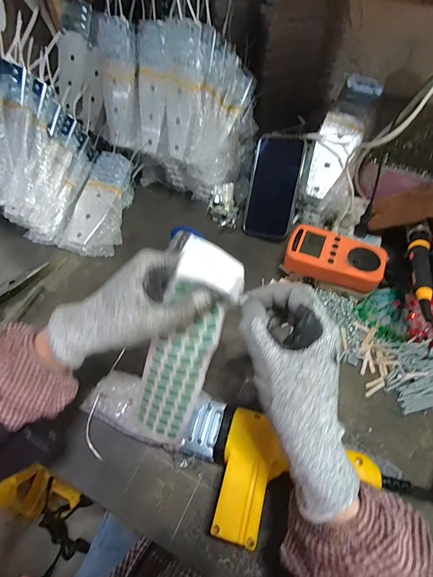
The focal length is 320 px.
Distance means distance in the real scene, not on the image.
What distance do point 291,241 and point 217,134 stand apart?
0.665ft

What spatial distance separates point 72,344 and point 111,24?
0.436 metres

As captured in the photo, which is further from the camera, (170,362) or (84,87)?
(84,87)

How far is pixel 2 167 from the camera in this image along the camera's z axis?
1.382 feet

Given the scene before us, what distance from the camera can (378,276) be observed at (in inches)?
16.15

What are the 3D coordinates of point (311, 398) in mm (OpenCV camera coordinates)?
(66, 76, 217)

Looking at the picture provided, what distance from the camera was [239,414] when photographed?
34.2 centimetres

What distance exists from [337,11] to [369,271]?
431 millimetres

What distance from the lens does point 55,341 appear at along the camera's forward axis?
0.261m

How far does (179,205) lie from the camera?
1.870 feet

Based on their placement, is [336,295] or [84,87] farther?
[84,87]

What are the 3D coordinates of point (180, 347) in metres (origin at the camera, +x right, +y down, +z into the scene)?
(-0.034, 0.055, 0.296)

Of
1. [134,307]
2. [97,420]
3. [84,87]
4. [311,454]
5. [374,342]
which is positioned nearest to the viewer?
[311,454]

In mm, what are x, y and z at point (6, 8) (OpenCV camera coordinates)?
(-294, -391, 442)

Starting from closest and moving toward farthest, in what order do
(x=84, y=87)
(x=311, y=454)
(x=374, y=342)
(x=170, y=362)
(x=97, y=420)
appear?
(x=311, y=454)
(x=170, y=362)
(x=97, y=420)
(x=374, y=342)
(x=84, y=87)

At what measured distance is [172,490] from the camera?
345mm

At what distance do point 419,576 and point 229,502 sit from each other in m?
0.154

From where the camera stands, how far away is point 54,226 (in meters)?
0.511

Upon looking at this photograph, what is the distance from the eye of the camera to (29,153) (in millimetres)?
436

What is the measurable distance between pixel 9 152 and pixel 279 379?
1.451 ft

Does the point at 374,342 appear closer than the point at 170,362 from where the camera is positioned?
No

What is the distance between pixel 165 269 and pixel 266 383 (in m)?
0.117

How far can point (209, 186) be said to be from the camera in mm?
546
